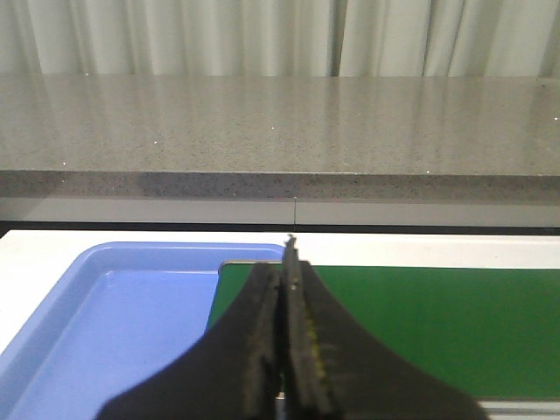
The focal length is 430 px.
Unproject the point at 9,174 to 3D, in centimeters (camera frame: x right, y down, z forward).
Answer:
(-37.0, -2.2, 58.9)

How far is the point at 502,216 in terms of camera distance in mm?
596

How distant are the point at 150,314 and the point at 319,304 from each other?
0.42 metres

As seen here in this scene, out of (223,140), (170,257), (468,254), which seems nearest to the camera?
(170,257)

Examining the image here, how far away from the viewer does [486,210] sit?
0.59 metres

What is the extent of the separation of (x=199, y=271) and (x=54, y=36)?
92.4cm

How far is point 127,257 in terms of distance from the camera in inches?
20.83

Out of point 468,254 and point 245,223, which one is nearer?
point 468,254

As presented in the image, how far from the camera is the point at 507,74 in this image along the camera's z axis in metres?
1.17

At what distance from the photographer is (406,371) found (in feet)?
0.21

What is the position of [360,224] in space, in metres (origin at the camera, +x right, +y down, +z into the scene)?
(0.115, 0.049, 0.615)

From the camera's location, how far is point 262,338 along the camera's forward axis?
2.98 inches

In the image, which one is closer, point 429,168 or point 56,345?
point 56,345

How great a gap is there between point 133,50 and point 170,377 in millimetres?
1234

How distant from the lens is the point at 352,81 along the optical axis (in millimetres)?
1108

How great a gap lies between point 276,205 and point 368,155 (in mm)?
158

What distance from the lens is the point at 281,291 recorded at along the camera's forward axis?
0.10 meters

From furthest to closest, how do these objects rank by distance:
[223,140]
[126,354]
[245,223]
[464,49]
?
[464,49], [223,140], [245,223], [126,354]

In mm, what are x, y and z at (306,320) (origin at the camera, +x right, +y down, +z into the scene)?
(5, 24, 80)

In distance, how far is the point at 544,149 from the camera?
64.1 centimetres

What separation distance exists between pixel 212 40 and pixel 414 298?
3.071 feet

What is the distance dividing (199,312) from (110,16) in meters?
0.93

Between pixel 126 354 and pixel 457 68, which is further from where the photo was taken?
pixel 457 68
